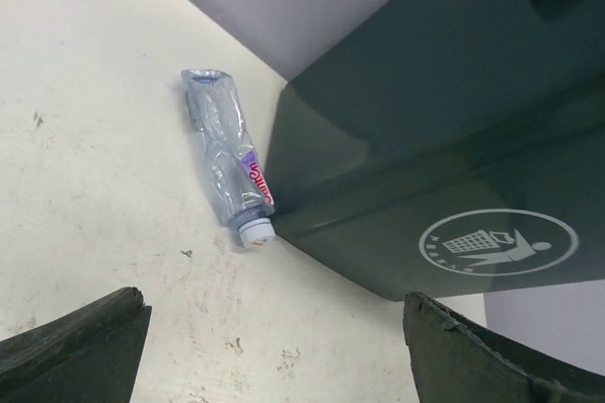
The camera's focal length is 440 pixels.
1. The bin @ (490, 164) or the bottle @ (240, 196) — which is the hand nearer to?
bin
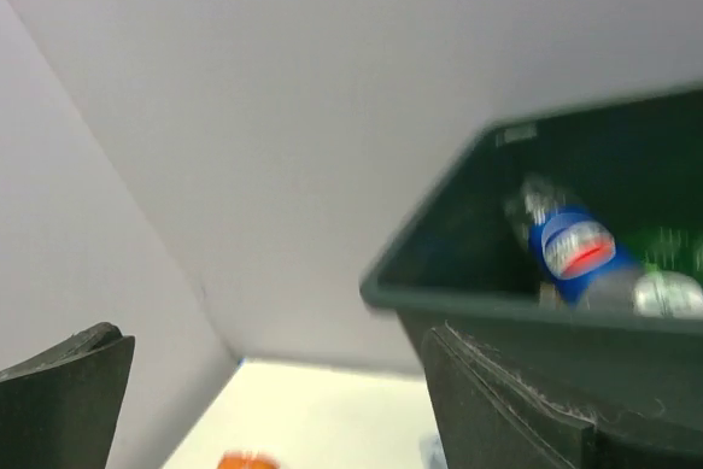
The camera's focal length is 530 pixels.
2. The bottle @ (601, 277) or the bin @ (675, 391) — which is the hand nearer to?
bin
